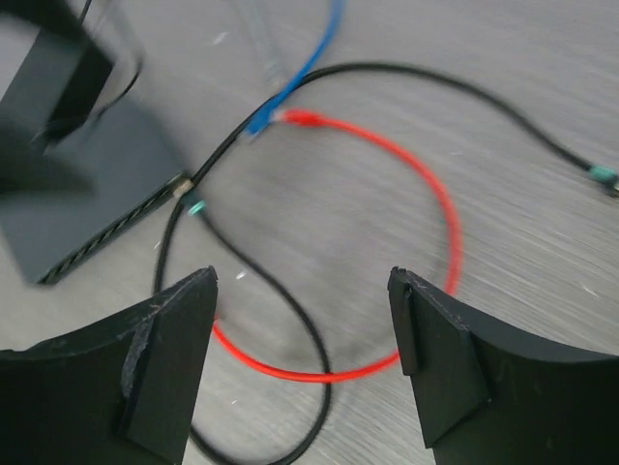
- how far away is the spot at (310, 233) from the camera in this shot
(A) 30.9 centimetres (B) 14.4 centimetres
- A
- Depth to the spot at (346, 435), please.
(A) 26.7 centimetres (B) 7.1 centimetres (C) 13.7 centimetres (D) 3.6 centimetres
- A
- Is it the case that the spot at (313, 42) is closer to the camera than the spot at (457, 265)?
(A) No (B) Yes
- A
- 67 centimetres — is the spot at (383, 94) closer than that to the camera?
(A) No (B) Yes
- B
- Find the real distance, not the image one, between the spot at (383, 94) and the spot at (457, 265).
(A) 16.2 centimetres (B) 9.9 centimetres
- A
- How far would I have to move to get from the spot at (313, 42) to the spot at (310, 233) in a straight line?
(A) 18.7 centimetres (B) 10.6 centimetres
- A
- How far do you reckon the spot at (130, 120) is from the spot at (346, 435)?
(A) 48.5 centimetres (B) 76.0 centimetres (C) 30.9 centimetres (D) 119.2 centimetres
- C
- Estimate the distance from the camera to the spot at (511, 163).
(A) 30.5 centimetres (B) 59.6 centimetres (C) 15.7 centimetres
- A
